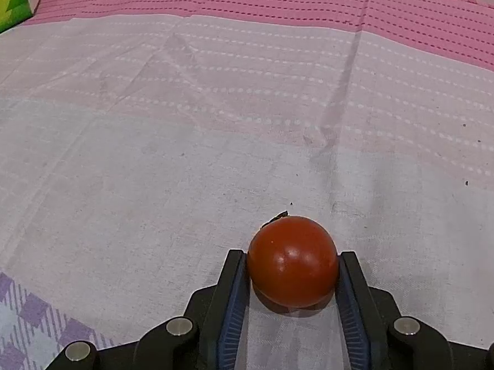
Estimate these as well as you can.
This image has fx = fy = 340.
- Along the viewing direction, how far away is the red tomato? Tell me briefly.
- Maybe 10.2 cm.
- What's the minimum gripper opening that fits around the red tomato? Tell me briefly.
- Something like 2.9 cm.
